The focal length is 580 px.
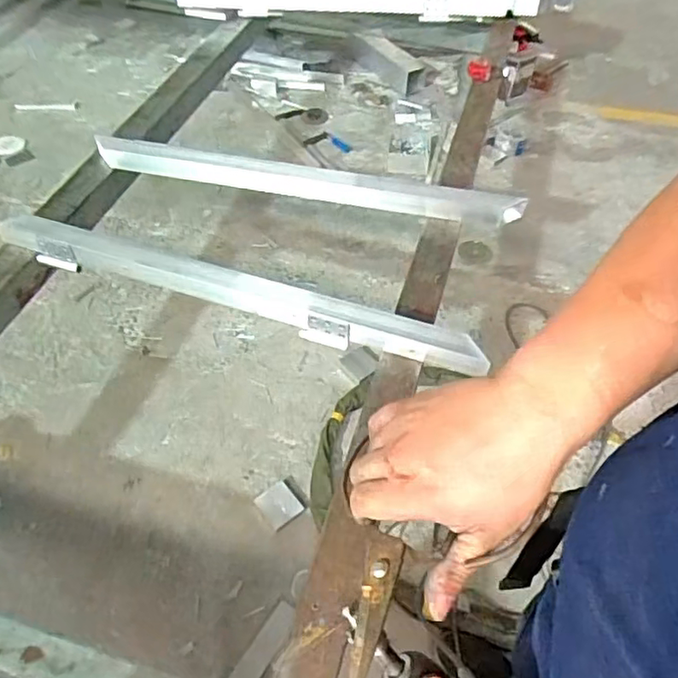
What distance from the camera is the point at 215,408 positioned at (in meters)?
1.54

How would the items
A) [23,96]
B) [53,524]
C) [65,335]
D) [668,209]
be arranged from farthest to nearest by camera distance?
[23,96]
[65,335]
[53,524]
[668,209]

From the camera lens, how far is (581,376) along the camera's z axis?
0.32 m

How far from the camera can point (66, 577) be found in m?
1.24

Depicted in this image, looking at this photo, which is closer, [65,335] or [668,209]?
[668,209]

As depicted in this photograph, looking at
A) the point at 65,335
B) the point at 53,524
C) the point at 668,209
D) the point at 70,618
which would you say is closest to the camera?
the point at 668,209

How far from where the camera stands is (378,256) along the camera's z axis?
200.6 cm

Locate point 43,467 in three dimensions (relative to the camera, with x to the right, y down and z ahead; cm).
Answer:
(-71.8, 31.3, 141.9)

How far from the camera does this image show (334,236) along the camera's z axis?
1984 mm

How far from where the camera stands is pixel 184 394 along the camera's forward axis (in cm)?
156.3

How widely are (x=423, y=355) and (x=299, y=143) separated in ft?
5.09

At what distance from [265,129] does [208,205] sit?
525 millimetres

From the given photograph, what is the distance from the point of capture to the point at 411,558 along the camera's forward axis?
33.0 centimetres

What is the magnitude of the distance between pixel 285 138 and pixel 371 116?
0.48 meters

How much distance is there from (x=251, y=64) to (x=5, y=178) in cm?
117.5

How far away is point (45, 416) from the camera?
151.5cm

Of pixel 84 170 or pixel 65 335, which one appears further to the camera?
pixel 65 335

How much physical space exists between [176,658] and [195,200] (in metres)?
1.47

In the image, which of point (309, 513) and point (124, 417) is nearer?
point (309, 513)

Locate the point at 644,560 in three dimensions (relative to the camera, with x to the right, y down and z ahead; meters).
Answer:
(0.133, 0.096, 0.252)

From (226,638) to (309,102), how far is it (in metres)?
2.19

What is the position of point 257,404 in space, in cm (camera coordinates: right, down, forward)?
(-21.4, 17.2, 153.2)

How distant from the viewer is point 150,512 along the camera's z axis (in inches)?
52.89
